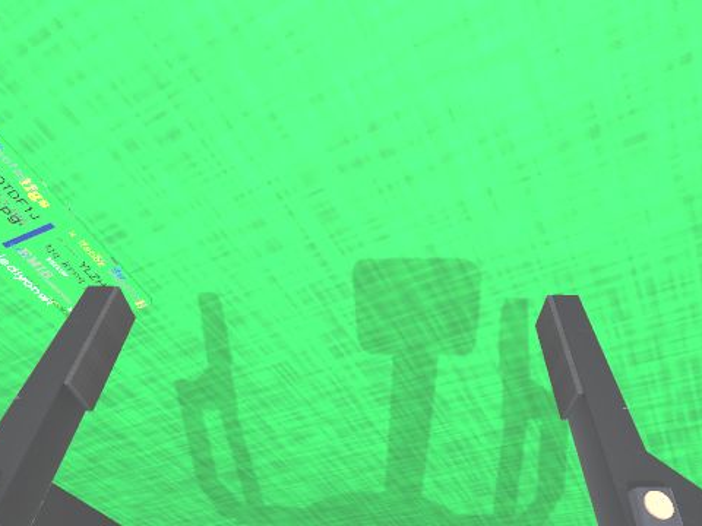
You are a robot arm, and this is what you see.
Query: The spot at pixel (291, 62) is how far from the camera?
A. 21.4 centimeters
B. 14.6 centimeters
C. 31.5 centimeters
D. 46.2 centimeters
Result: B
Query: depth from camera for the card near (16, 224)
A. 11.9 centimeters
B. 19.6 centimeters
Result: B
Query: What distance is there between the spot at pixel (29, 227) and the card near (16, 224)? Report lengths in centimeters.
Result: 0.5 centimeters.
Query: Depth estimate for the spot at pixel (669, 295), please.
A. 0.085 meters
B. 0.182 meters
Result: B
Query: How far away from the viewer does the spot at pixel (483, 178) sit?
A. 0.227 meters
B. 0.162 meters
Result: B
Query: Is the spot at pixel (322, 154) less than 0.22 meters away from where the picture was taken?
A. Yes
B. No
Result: A
